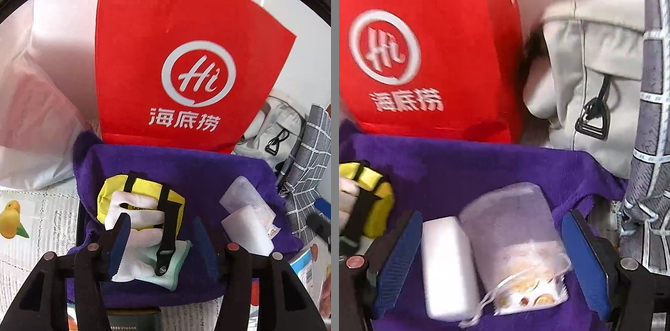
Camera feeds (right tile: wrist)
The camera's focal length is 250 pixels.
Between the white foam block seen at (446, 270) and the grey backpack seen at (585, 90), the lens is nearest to the white foam block.
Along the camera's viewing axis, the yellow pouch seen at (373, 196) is 242 mm out.
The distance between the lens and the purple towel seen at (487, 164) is 277 mm.
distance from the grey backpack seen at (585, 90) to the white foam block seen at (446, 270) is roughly 197 mm
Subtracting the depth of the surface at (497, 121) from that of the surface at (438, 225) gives -66 mm.
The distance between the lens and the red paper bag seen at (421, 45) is 202 mm.
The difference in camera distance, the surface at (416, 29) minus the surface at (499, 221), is -51 mm.
